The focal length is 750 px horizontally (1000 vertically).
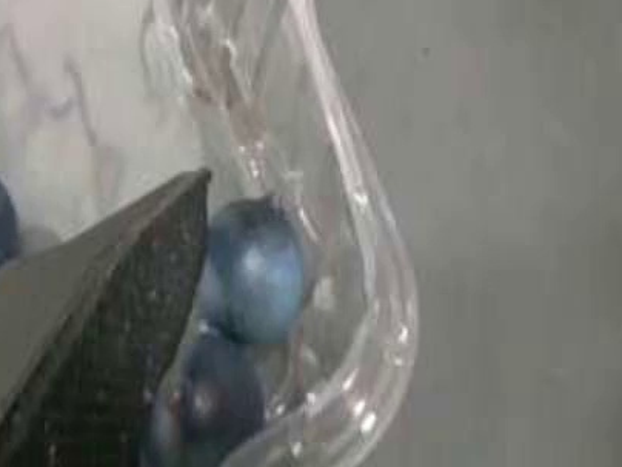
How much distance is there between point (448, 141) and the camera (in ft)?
0.522

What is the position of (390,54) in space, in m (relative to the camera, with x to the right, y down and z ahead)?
(0.018, -0.031, 0.172)

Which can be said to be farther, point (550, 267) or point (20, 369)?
point (550, 267)

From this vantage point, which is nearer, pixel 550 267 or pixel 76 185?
pixel 550 267

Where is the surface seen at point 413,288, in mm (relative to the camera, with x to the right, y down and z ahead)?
(20, 8, 146)

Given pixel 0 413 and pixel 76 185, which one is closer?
pixel 0 413

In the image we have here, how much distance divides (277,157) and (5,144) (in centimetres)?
6.0

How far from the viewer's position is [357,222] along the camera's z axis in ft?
0.505

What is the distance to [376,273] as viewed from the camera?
5.85 inches

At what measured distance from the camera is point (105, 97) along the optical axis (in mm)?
178

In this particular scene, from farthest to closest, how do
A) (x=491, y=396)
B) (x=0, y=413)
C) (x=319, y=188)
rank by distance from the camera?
(x=319, y=188) → (x=491, y=396) → (x=0, y=413)

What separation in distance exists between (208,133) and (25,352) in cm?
9.0

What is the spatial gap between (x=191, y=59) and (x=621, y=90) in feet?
0.325

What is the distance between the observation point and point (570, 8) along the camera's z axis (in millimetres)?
170

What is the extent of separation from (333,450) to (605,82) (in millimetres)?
85

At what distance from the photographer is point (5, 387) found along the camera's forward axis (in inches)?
3.11

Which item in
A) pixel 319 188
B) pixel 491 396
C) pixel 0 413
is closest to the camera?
pixel 0 413

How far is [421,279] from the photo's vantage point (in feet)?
0.480

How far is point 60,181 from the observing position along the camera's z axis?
0.558ft

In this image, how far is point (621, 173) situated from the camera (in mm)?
149

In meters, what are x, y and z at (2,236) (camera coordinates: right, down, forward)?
(-0.056, 0.000, 0.150)
